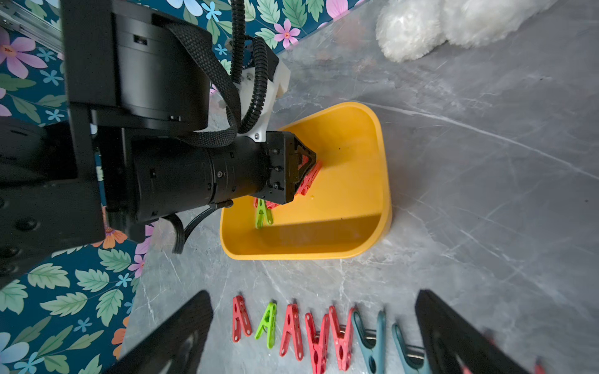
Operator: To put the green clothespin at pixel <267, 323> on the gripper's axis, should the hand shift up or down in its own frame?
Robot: down
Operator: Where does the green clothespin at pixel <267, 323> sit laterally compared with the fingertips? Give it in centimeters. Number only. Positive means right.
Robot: -5.7
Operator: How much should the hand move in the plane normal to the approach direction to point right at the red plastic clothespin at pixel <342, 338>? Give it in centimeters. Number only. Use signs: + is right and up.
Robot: 3.6, -15.6
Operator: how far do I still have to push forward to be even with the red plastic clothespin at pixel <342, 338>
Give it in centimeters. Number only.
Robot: 7.1
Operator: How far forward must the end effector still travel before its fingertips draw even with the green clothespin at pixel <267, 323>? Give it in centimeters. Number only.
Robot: 11.2
